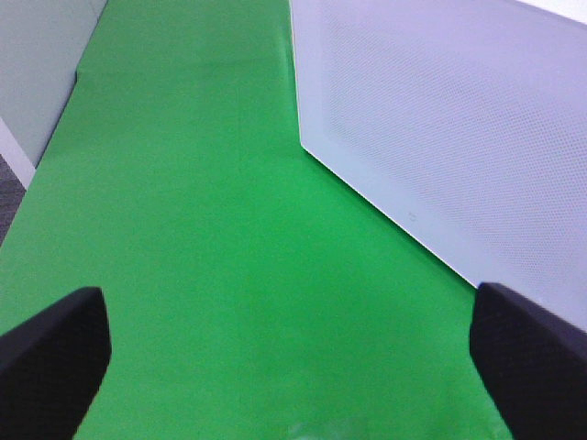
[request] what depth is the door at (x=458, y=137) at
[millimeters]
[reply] 337 millimeters
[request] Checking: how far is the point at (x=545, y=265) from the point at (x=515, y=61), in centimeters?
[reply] 14.9 centimeters
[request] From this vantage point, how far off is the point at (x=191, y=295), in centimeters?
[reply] 43.4 centimeters
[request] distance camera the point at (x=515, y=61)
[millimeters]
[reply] 271 millimeters
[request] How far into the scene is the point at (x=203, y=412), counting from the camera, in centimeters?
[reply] 35.8 centimeters
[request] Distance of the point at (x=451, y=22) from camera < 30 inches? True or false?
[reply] True
